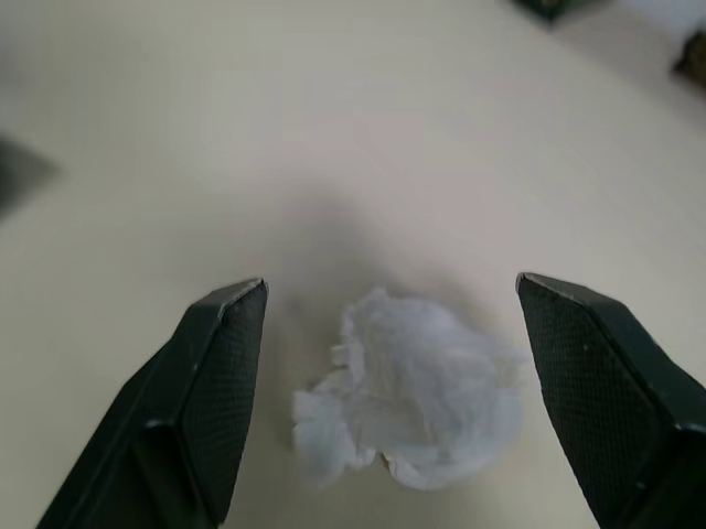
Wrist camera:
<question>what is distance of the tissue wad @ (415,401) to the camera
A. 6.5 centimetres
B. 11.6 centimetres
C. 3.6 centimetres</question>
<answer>B</answer>
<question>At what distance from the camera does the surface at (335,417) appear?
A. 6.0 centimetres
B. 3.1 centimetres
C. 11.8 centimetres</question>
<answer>C</answer>
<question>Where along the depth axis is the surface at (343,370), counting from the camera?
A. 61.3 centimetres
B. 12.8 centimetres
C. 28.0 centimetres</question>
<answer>B</answer>
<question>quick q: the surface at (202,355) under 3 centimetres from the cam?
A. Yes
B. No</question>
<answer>B</answer>
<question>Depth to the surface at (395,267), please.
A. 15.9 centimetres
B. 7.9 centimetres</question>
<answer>A</answer>
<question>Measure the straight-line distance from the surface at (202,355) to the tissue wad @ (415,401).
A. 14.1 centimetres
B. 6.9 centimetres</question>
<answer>B</answer>
